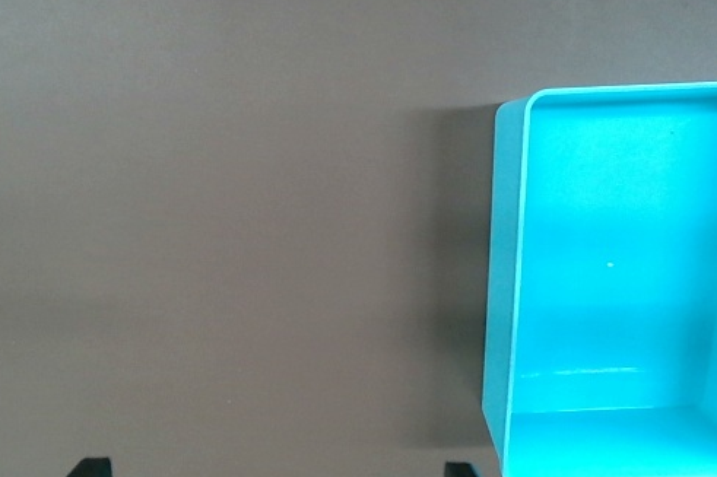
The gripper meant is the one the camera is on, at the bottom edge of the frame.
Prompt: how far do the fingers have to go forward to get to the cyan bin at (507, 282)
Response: 29.8 centimeters

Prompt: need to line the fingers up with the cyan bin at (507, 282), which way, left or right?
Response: right

